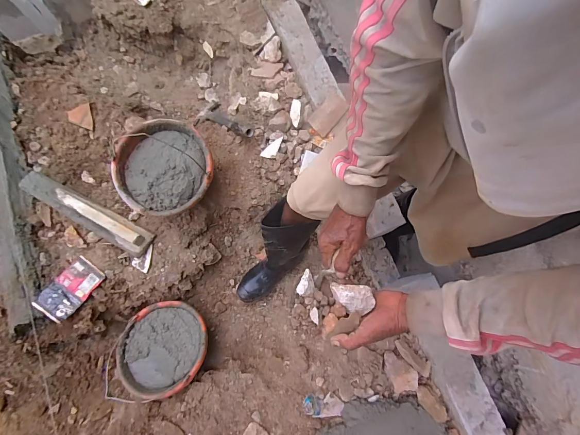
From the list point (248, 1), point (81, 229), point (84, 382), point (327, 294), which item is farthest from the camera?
point (248, 1)

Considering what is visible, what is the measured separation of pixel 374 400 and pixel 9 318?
3.298 feet

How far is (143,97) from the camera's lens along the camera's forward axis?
1155mm

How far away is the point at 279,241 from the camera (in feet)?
2.54

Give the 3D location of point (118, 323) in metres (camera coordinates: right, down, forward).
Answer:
(-0.544, 0.336, 0.958)

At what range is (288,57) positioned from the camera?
1.04 metres

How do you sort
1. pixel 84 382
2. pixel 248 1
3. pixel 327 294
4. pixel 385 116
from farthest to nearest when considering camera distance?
pixel 248 1
pixel 84 382
pixel 327 294
pixel 385 116

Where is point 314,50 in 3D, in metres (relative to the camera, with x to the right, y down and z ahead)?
(0.083, -0.565, 1.023)

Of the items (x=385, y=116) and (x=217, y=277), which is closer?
(x=385, y=116)

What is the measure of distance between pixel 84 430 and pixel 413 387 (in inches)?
37.99

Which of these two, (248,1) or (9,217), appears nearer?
(9,217)

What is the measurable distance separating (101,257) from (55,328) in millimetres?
224

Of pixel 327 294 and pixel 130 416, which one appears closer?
pixel 327 294

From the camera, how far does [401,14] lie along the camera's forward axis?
275mm

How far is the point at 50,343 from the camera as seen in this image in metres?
0.85

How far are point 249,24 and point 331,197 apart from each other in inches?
33.43

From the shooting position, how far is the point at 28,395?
3.056ft

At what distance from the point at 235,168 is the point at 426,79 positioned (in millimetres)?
668

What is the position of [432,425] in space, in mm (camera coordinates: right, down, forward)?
(364, 532, 770)

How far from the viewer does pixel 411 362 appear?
2.629ft

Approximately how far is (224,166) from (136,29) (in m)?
0.62

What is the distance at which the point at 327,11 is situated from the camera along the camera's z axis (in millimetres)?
1228

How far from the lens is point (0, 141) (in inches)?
36.48
